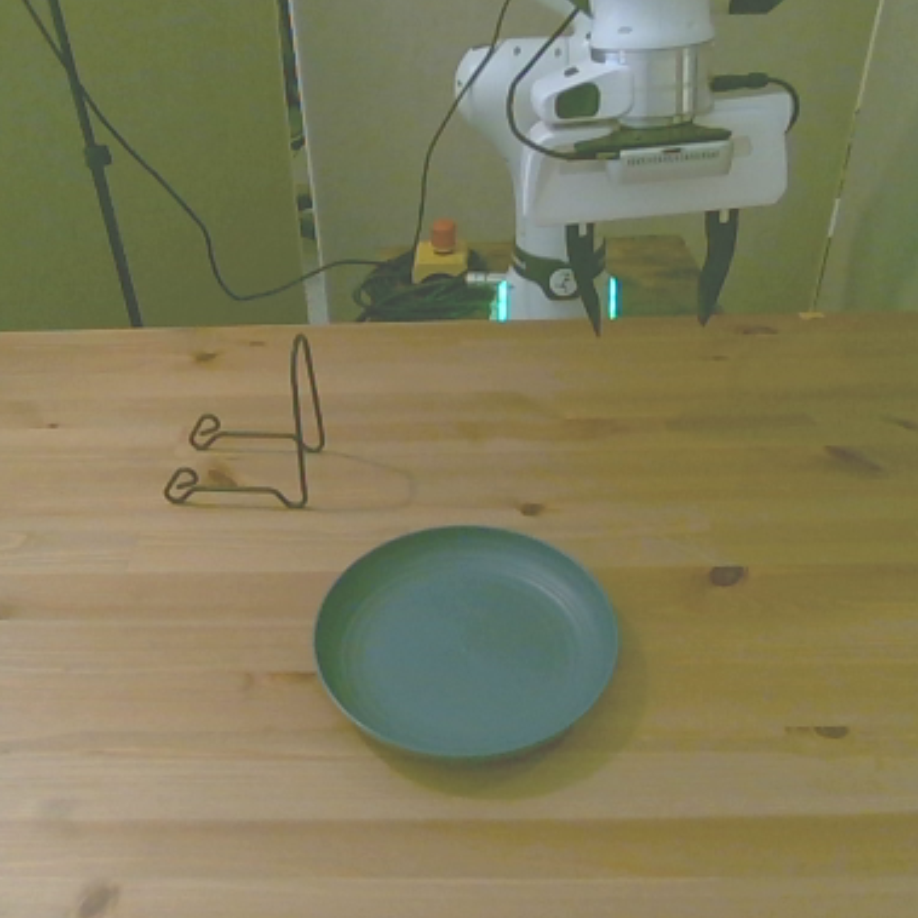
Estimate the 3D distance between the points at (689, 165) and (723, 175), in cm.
2.7
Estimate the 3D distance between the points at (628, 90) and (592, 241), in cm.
12.1
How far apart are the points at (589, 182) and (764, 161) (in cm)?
12.7
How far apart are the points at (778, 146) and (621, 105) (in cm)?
12.7
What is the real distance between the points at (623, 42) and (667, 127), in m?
0.068
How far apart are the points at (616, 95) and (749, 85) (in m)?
0.107
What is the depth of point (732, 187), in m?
0.700
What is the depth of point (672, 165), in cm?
69.3
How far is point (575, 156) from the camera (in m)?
0.693
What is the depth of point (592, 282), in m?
0.743
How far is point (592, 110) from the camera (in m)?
0.659
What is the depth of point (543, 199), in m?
0.705
